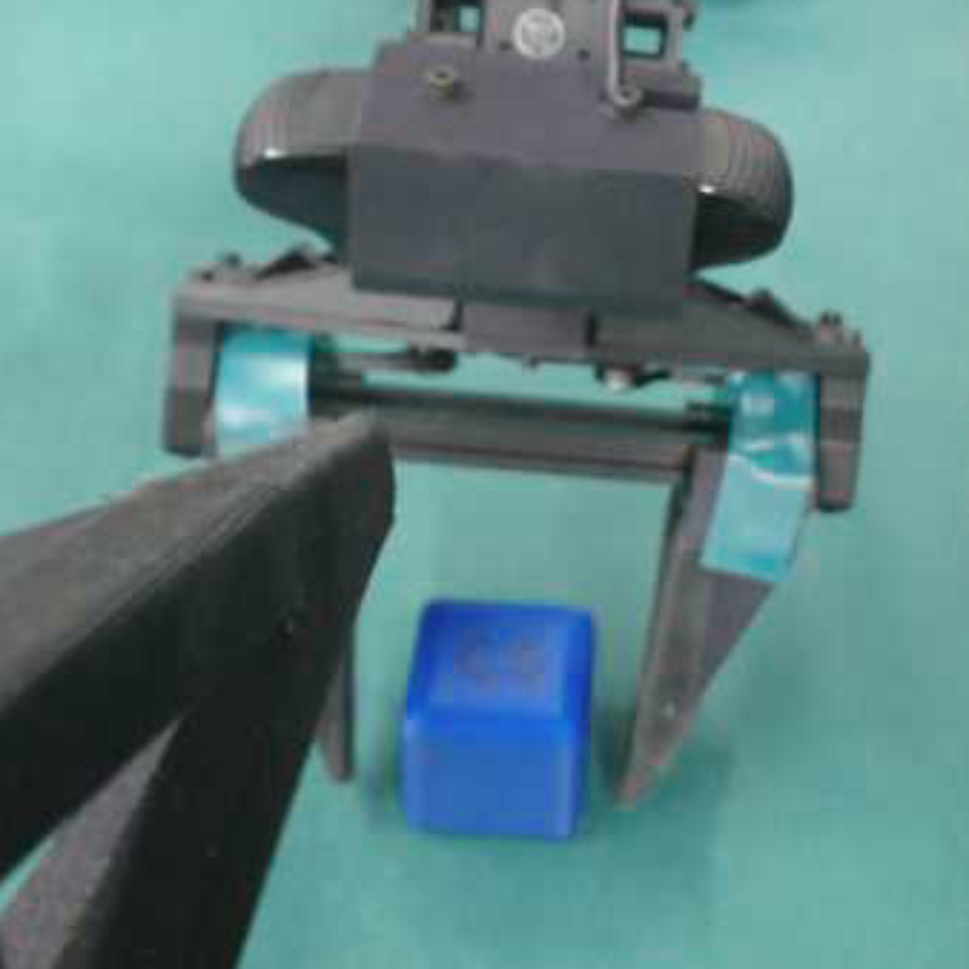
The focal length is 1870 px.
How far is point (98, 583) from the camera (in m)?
0.108
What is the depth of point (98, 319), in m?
0.523
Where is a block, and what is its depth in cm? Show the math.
Location: (503, 718)
Opposite edges: (490, 836), (502, 602)
Apparent size = √((502 - 490)² + (836 - 602)²) = 234 px
Actual size ≈ 5.1 cm
Depth = focal length × actual size / apparent size = 1870 × 5.1 / 234 = 40.8 cm
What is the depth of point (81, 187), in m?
0.566
